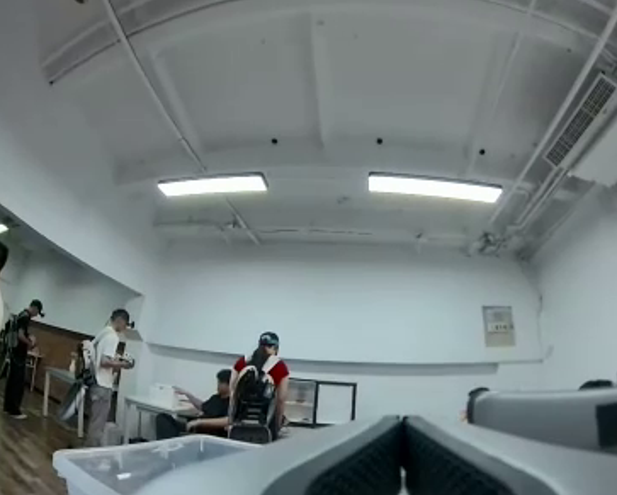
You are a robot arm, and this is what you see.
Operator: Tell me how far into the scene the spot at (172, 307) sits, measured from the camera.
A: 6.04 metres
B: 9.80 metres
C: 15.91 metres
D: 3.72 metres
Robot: D: 3.72 metres
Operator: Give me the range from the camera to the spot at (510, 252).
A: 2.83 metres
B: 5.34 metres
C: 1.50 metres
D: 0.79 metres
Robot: A: 2.83 metres
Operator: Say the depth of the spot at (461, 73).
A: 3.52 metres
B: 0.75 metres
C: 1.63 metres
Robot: C: 1.63 metres
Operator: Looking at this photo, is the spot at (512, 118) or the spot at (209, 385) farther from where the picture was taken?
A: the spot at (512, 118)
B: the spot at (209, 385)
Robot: B: the spot at (209, 385)
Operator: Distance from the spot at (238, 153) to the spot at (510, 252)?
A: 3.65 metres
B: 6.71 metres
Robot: A: 3.65 metres
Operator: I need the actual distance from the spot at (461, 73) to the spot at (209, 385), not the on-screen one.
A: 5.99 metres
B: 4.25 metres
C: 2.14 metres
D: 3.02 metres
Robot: B: 4.25 metres
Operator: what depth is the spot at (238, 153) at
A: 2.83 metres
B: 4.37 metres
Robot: A: 2.83 metres
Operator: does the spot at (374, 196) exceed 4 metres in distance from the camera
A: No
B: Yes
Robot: A: No
